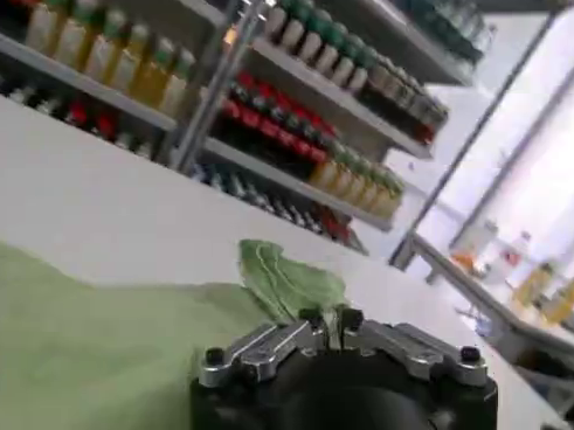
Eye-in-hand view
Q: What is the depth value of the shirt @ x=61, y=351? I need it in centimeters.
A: I'd say 21.7 cm.
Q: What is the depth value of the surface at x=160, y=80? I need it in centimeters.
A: I'd say 122.0 cm.
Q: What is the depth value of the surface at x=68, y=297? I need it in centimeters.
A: I'd say 25.3 cm.
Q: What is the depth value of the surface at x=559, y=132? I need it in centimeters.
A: I'd say 254.6 cm.
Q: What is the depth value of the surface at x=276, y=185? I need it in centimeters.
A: I'd say 170.6 cm.
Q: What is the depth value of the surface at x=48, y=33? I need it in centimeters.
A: I'd say 108.1 cm.
